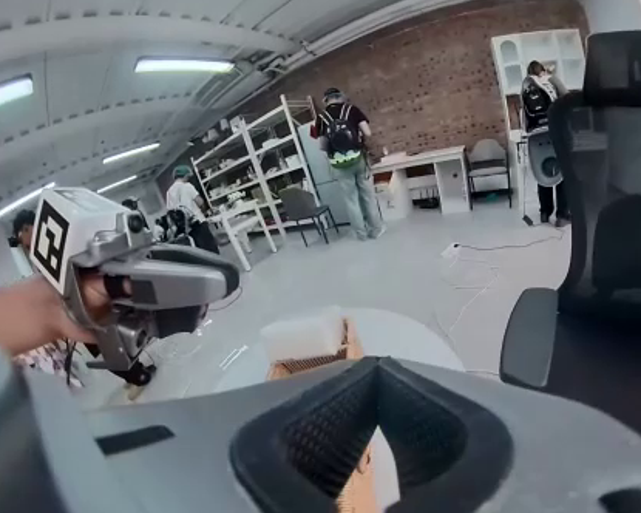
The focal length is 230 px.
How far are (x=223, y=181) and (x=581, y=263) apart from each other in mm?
5821

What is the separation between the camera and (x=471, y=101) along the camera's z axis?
218.3 cm

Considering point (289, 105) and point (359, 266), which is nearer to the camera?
point (359, 266)

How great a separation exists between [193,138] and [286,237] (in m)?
3.43

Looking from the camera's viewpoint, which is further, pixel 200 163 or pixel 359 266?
pixel 200 163

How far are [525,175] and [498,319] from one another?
1.81 meters

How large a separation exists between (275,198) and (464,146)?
3283mm

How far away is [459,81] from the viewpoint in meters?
2.14

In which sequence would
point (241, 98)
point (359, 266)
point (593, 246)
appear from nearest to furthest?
1. point (593, 246)
2. point (359, 266)
3. point (241, 98)

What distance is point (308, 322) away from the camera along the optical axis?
12.87 inches

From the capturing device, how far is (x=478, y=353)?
3.097 feet

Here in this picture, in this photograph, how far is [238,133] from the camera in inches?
151.25

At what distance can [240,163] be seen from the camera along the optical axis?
418.8cm

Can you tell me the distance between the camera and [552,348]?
25.1 cm

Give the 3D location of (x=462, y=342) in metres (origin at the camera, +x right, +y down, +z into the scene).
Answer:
(0.720, 0.467, 1.039)

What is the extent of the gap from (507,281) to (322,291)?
1.49 m

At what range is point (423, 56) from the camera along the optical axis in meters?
2.22

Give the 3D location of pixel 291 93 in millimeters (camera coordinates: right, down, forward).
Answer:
(-623, -2800, 3606)

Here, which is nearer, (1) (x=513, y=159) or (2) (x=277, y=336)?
(2) (x=277, y=336)

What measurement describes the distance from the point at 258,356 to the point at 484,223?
2.45m

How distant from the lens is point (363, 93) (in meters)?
2.95

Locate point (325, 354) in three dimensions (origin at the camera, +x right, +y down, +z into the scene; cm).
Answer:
(0.3, 13.9, 32.4)

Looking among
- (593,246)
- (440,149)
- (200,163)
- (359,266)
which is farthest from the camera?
(200,163)
